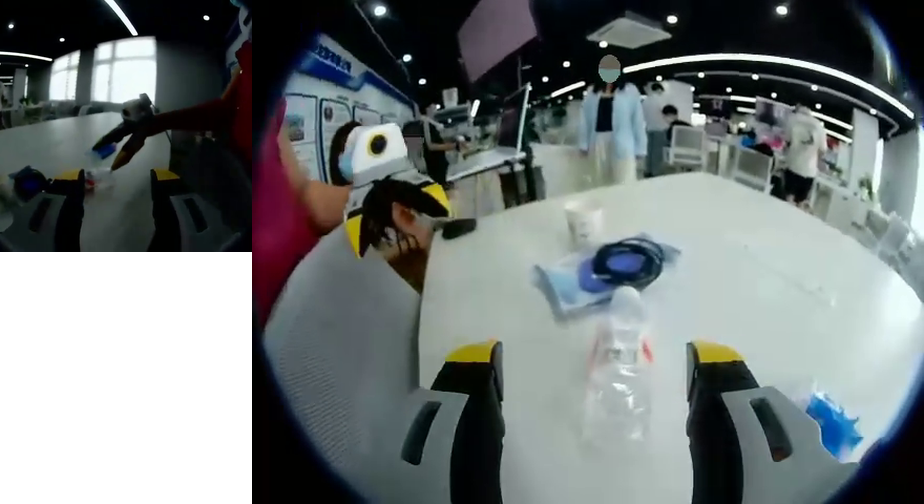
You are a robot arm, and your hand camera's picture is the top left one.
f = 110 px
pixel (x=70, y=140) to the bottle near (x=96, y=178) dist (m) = 0.4
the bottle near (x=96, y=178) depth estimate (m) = 0.3
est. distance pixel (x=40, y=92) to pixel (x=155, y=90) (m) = 5.1
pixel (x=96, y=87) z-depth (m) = 2.9
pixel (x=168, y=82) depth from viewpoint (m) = 2.2
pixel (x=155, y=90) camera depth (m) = 2.3
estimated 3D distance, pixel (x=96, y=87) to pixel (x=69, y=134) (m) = 2.5
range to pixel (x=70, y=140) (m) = 0.6
